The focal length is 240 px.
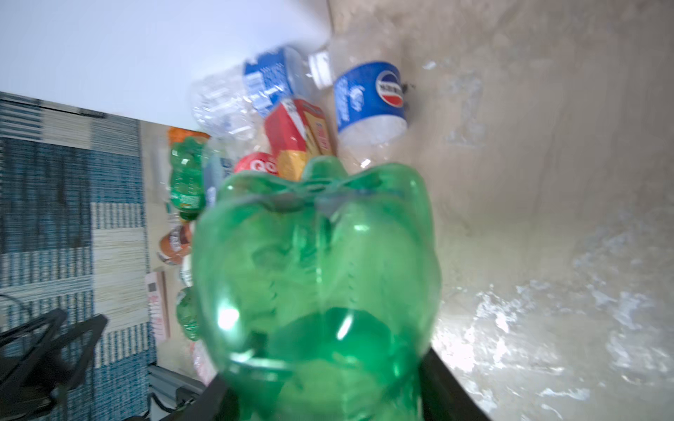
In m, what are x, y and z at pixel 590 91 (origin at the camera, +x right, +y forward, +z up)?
(0.162, 0.149, 0.069)

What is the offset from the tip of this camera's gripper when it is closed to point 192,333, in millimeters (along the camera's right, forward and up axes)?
(-201, 247, -119)

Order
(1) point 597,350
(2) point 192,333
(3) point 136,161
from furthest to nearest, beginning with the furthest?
(3) point 136,161
(2) point 192,333
(1) point 597,350

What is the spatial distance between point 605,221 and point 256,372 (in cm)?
20.6

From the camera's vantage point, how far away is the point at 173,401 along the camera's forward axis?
0.532 meters

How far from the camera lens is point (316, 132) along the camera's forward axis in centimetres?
23.5

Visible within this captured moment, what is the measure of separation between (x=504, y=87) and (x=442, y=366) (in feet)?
0.624

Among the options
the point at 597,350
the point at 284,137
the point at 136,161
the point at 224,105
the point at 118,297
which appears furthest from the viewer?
the point at 136,161

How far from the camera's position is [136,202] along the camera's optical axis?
2.327 feet

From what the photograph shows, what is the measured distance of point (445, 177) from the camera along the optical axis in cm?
19.8

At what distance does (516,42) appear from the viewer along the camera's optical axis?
172 millimetres

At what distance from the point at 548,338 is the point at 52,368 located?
514 millimetres

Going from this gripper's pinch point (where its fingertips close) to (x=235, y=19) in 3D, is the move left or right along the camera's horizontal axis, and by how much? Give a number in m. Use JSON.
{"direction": "left", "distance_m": 0.089}

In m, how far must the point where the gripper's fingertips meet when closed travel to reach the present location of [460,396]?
0.047

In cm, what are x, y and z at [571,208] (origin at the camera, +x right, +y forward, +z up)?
(15.4, 15.3, 0.0)

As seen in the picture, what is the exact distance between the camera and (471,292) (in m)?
0.186

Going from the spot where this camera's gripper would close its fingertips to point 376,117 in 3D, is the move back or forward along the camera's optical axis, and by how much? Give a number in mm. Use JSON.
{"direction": "forward", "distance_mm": 85}

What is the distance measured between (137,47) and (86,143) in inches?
25.79

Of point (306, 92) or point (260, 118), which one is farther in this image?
point (260, 118)

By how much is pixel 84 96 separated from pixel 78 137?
56.1 cm

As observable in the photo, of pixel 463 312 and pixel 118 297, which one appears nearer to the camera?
pixel 463 312

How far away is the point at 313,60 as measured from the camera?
244mm

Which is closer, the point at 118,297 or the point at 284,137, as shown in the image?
the point at 284,137

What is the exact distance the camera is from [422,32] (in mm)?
212

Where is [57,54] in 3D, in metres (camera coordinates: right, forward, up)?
(-0.249, 0.213, 0.130)

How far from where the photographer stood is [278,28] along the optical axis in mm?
236
